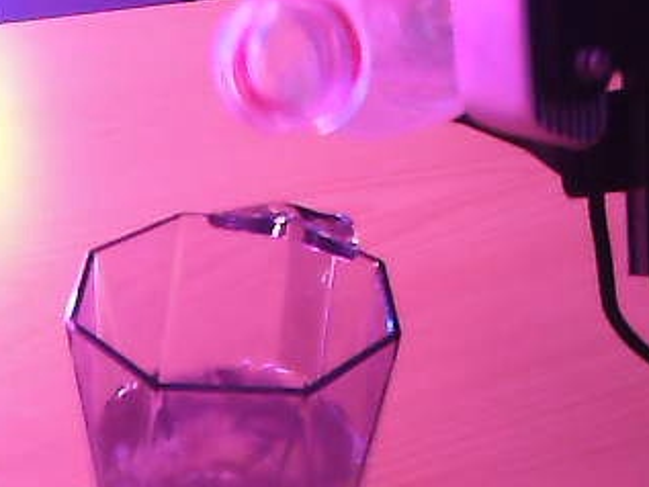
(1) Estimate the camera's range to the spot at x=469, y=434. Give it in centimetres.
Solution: ~34.3 cm
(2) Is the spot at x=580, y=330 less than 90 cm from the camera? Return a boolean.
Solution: True
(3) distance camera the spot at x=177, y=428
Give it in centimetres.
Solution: ~19.8 cm
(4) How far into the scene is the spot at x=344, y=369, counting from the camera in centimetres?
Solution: ~20.0 cm
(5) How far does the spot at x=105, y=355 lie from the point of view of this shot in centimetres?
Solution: ~19.8 cm
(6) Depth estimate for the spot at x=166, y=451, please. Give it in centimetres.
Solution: ~20.2 cm
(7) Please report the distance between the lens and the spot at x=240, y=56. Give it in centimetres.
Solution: ~21.8 cm
